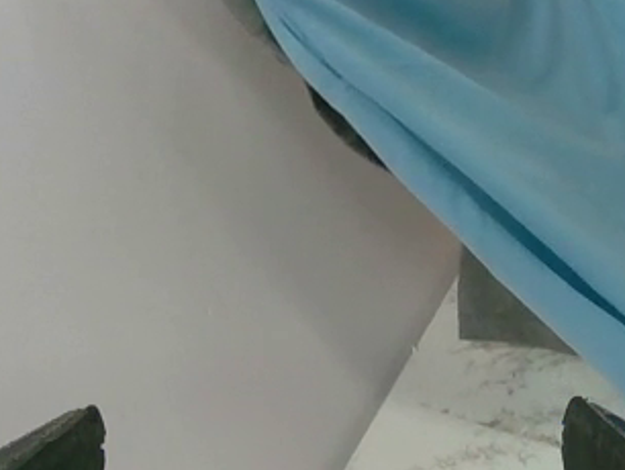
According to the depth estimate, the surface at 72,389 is 64.1 centimeters from the camera.
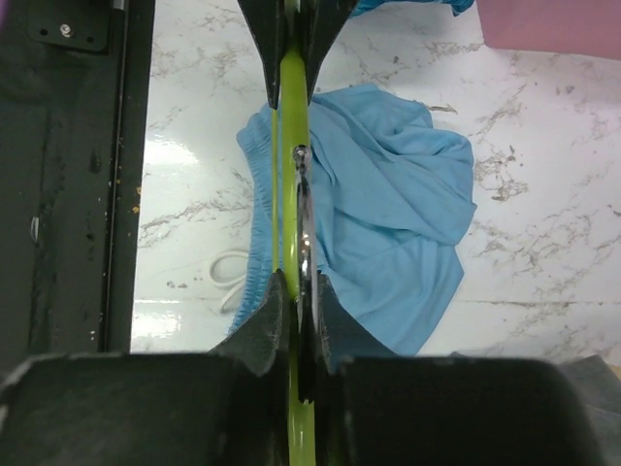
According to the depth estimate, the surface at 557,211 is 51.8 centimeters from the camera.
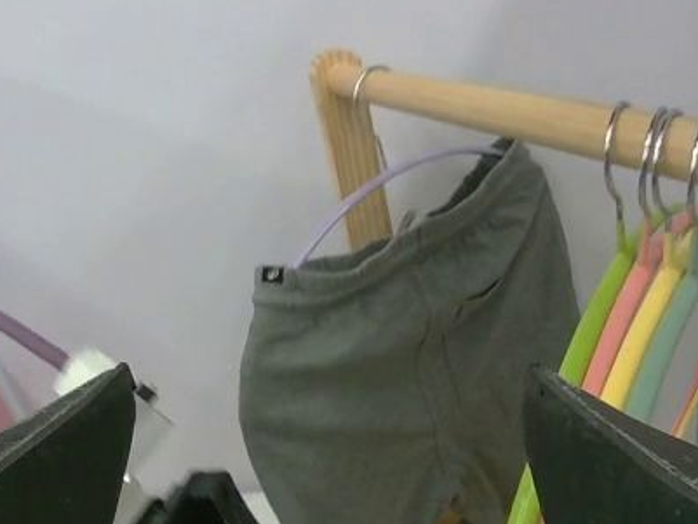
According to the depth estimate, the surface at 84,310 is 85.5 centimeters from the camera.
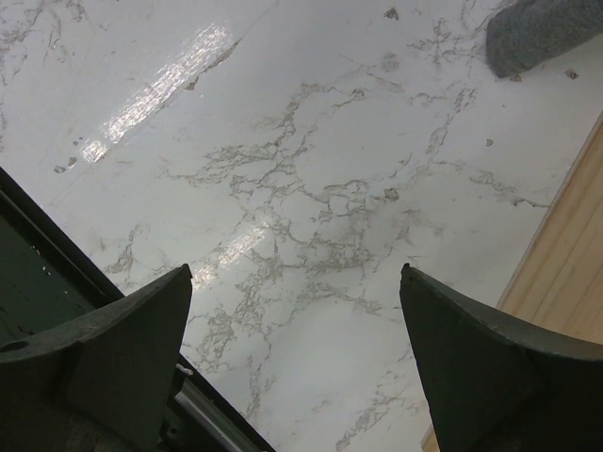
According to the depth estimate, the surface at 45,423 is 6.6 centimeters from the camera.
